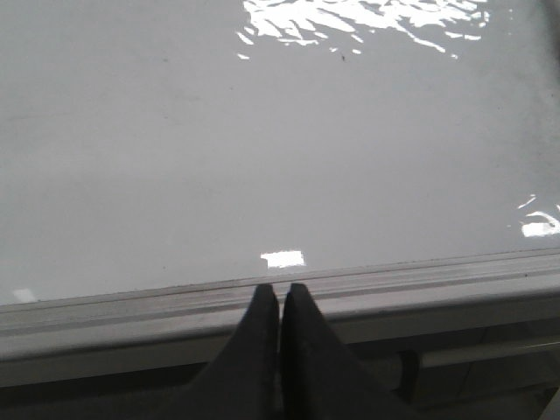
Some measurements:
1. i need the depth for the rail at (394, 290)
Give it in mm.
183 mm
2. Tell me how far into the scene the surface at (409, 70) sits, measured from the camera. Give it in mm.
197 mm
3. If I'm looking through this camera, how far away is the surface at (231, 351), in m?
0.080 m
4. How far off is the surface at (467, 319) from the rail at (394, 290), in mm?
38 mm
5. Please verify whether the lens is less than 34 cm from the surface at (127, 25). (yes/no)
yes
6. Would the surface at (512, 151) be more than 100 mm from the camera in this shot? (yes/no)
yes
